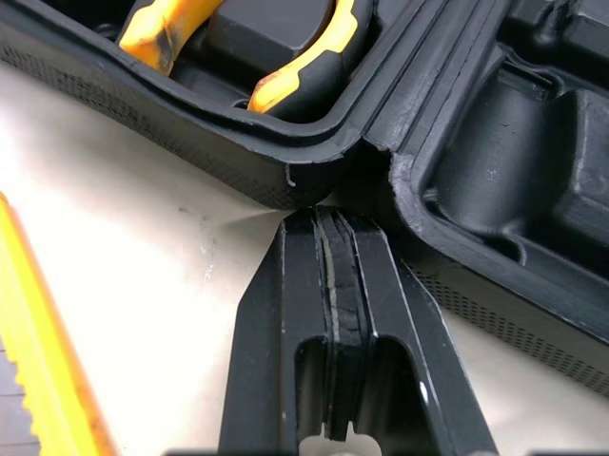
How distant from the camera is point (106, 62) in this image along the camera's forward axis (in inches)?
2.90

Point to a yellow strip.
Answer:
(38, 351)

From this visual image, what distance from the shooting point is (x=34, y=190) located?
104 mm

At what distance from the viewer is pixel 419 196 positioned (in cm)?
7.2

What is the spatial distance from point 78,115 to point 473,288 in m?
0.119

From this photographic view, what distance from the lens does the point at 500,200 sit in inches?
3.61

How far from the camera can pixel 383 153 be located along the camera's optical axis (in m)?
0.075

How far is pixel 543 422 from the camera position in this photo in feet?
0.288

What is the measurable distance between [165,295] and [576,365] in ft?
0.311

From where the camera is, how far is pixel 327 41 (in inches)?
3.64

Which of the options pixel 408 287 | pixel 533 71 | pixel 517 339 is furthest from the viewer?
pixel 533 71

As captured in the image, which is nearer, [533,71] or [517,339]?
[517,339]

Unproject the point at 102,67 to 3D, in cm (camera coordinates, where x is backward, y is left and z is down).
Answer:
(-7.3, 4.0, -3.2)

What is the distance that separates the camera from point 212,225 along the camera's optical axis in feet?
0.334

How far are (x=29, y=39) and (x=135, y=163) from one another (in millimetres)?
37

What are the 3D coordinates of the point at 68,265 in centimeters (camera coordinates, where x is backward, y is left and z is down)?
(-9.5, 6.0, 1.0)

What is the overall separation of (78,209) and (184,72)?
48 mm

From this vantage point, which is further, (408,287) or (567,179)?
(567,179)
